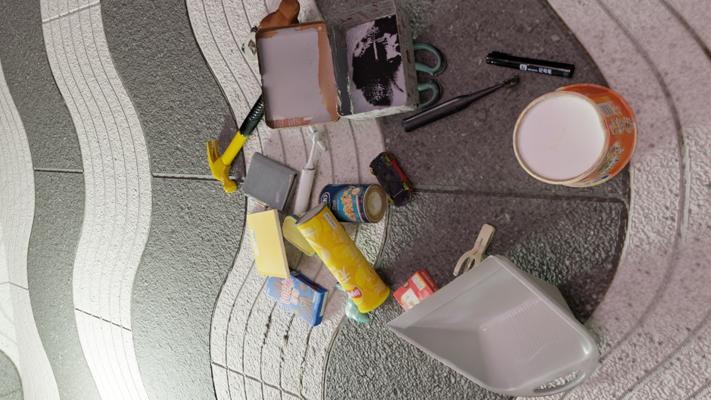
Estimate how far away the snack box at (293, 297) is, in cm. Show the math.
Edge pixels: (268, 277), (322, 315)
Real size across the line of sight ~ 14.7 cm
Size in pixels = sqrt((322 - 268)**2 + (315 - 277)**2) = 66 px
Focal length ~ 510 px
Distance = focal length * real size / size in pixels = 510 * 14.7 / 66 = 113.6 cm
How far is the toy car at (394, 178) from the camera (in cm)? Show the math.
Edge pixels: (376, 156), (408, 203)
Real size across the line of sight ~ 10.4 cm
Size in pixels = sqrt((408 - 376)**2 + (203 - 156)**2) = 57 px
Distance = focal length * real size / size in pixels = 510 * 10.4 / 57 = 93.1 cm
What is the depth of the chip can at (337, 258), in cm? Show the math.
Edge pixels: (307, 211), (379, 306)
Real size across the line of sight ~ 22.3 cm
Size in pixels = sqrt((379 - 307)**2 + (306 - 211)**2) = 119 px
Distance = focal length * real size / size in pixels = 510 * 22.3 / 119 = 95.6 cm
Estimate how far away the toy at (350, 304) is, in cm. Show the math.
Edge pixels: (335, 284), (369, 322)
Real size across the line of sight ~ 10.3 cm
Size in pixels = sqrt((369 - 335)**2 + (322 - 284)**2) = 51 px
Distance = focal length * real size / size in pixels = 510 * 10.3 / 51 = 103.0 cm
